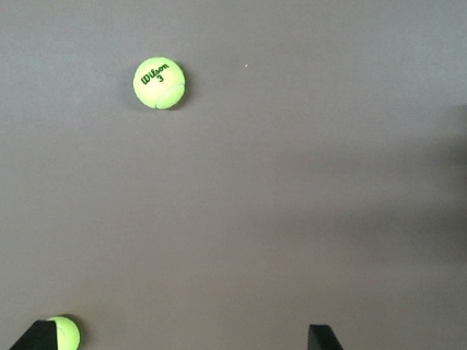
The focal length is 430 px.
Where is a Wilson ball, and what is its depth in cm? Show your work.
Pixel: (159, 79)
Endpoints: (133, 83), (184, 83)
Span in the image = 184 - 133 = 51 px
Physical span ~ 6.6 cm
Distance = focal length * physical span / span in the image = 430 * 6.6 / 51 = 55.6 cm
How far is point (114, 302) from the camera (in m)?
0.670
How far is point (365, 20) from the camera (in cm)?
58.2
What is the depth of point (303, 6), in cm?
58.1
